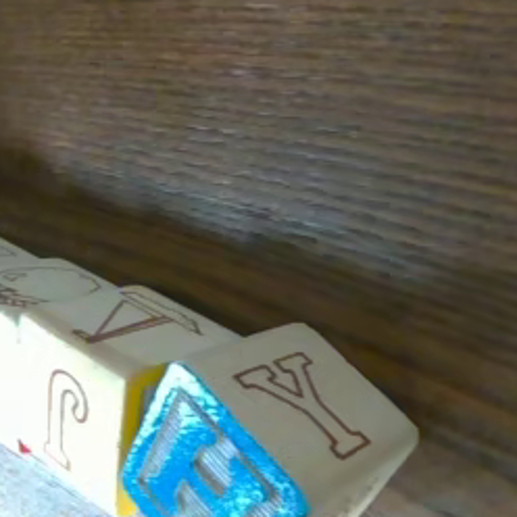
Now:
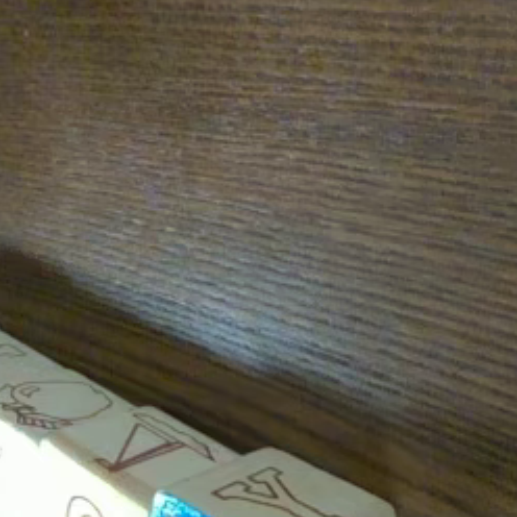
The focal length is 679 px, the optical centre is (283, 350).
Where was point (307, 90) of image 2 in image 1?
out of view
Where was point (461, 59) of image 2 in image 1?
out of view
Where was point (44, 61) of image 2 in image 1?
out of view
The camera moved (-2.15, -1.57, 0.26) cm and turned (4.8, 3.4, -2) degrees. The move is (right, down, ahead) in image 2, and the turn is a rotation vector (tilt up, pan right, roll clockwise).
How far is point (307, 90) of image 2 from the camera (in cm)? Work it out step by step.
In image 1: out of view, so can't triangulate
Depth by eye ≈ 12.1 cm
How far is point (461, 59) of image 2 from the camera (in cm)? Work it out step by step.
In image 1: out of view, so can't triangulate
Depth by eye ≈ 10.5 cm
